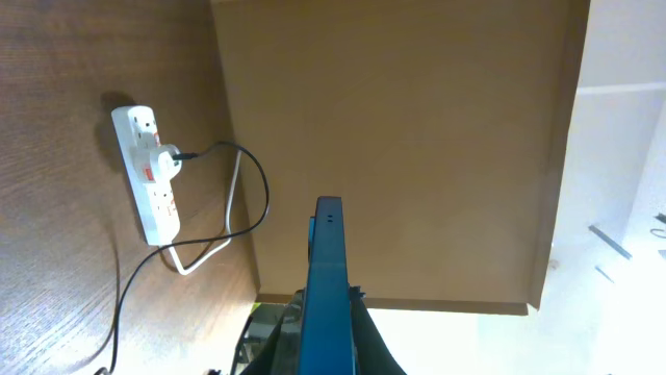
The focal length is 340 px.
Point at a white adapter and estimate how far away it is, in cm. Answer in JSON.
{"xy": [151, 166], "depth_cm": 44.8}
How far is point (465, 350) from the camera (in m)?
2.81
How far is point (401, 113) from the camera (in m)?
0.78
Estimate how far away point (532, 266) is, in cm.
87.0
